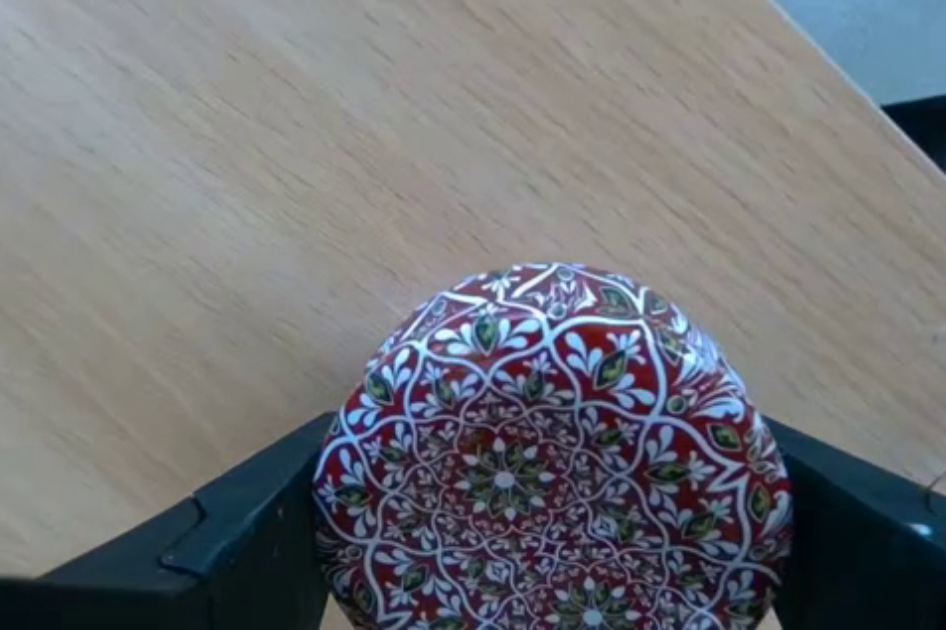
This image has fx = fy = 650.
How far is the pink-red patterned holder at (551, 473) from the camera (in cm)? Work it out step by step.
Actual size ≈ 5.8 cm
Opposite edges: (315, 472), (788, 472)
Size in pixels = 788 − 315 = 473 px
Distance = focal length × actual size / size in pixels = 650 × 5.8 / 473 = 8.0 cm
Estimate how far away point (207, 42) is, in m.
0.091
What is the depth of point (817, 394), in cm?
10.8
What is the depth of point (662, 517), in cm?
7.8
